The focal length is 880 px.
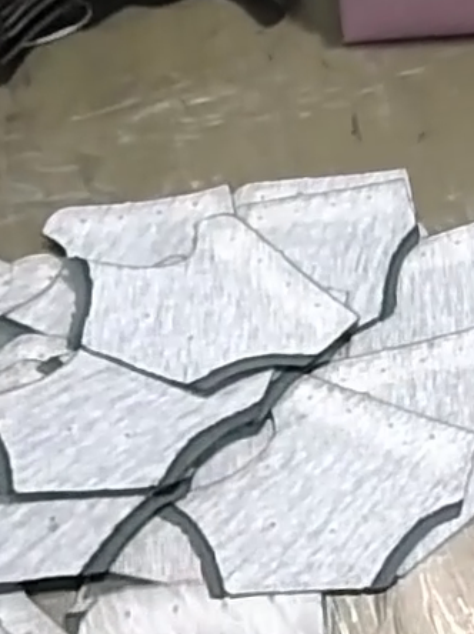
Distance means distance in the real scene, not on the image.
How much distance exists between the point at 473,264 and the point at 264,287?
4.55 inches

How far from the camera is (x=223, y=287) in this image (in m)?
0.47

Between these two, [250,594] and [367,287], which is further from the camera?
[367,287]

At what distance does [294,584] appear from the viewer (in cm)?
39.7

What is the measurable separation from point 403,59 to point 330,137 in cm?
8.2

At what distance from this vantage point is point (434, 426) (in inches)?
16.88

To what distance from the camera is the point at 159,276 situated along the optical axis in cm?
47.7

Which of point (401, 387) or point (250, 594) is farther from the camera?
point (401, 387)

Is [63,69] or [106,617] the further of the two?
[63,69]

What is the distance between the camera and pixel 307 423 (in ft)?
1.42

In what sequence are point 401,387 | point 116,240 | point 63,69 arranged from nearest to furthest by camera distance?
point 401,387
point 116,240
point 63,69

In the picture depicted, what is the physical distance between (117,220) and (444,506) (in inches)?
9.66

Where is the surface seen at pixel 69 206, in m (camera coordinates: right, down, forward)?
(-0.095, -0.064, 0.525)

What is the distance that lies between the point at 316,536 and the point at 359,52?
0.32m

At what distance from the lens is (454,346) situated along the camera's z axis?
1.471 ft

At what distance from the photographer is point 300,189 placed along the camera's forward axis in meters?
0.51

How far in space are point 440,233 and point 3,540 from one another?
10.74 inches

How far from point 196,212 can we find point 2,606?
0.23 m

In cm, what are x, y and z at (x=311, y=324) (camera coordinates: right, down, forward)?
(3.9, 0.4, 45.3)

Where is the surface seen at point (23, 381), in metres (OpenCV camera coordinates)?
(-0.103, 0.032, 0.448)

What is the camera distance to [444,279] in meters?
0.47

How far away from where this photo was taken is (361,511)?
0.41 m

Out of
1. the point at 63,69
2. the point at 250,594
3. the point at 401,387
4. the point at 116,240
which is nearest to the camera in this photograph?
the point at 250,594
